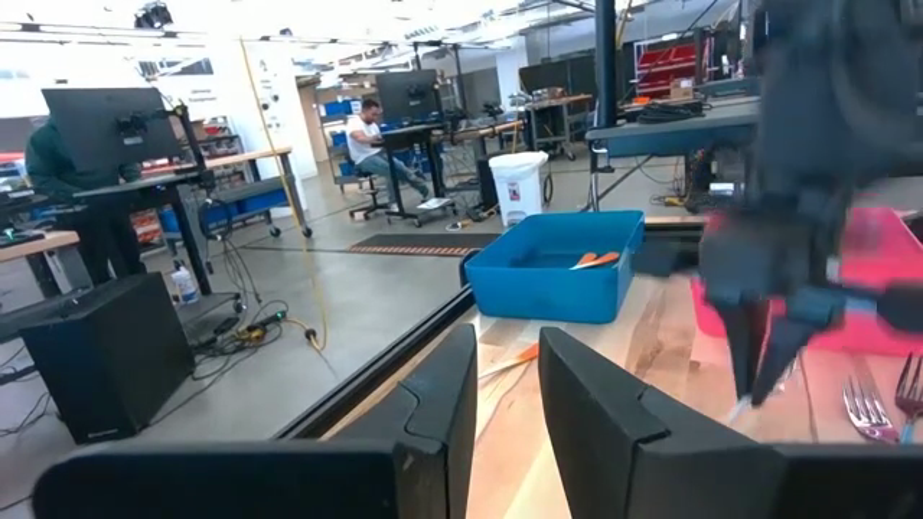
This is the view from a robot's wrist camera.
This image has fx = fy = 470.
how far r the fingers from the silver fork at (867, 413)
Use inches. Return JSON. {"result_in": 14.5}
